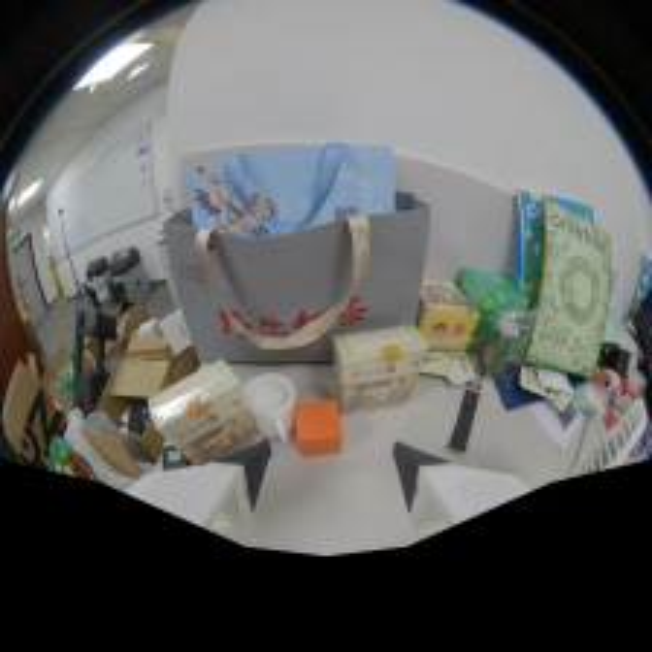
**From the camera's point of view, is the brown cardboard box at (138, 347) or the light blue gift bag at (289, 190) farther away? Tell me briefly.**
Farther: the brown cardboard box

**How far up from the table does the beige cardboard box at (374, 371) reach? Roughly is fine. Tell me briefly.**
It stands 0.12 metres high.

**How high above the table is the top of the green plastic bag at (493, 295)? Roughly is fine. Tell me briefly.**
Its top is 0.13 metres up.

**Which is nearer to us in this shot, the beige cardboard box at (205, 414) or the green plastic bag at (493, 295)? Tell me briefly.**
Closer: the beige cardboard box

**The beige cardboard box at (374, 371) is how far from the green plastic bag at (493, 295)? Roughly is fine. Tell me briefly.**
Looks like 0.23 metres.

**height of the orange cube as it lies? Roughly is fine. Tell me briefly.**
It stands 0.05 metres high.

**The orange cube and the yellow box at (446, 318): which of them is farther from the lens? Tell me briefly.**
My answer is the yellow box.

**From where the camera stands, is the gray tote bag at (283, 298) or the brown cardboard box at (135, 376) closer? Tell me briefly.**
The gray tote bag is closer.

